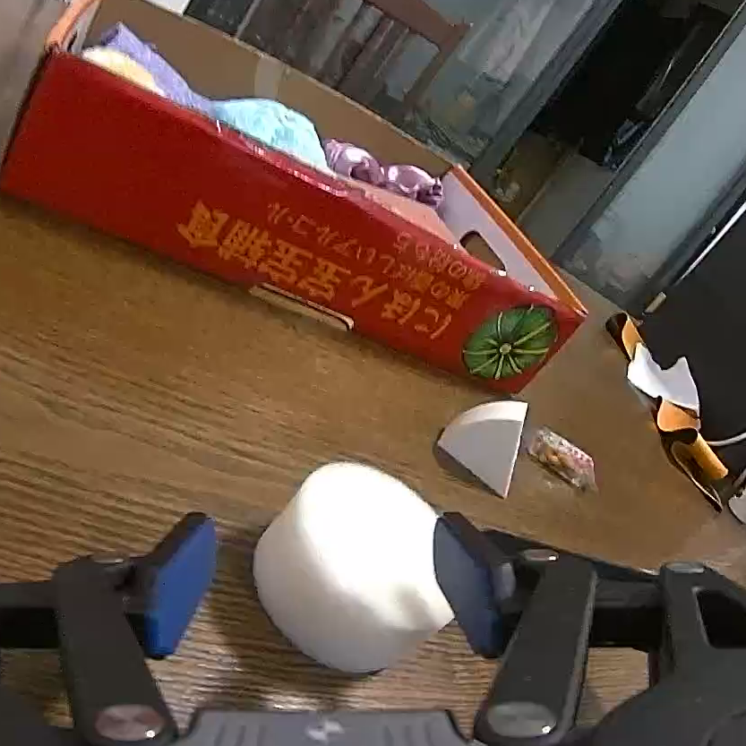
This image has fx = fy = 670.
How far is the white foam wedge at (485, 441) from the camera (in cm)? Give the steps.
True span ≈ 3.8 cm
Endpoints: (442, 430), (519, 451)
Apparent span = √((519 − 442)² + (451 − 430)²) = 80 px
Depth = focal length × true span ÷ apparent span = 670 × 3.8 ÷ 80 = 31.8 cm
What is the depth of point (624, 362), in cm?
69.0
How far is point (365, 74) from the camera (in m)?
1.47
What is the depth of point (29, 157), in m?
0.25
